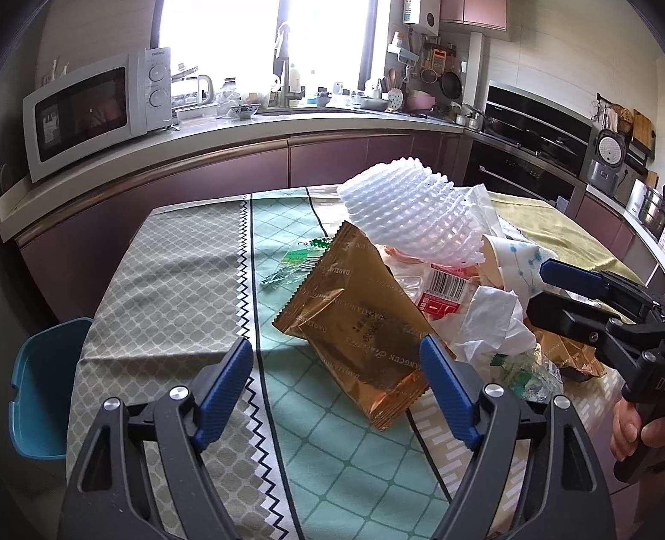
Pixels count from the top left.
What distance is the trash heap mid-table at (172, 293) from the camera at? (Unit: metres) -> 0.206 metres from the camera.
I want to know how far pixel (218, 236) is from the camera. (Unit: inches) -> I'd estimate 11.1 inches.
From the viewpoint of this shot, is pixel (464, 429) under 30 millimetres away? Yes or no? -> No
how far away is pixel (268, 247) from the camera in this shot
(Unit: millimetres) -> Its depth is about 271 millimetres.
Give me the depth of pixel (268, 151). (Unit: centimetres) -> Roughly 60.0 centimetres from the viewpoint.
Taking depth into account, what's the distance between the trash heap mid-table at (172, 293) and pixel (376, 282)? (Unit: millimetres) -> Estimated: 180 millimetres.
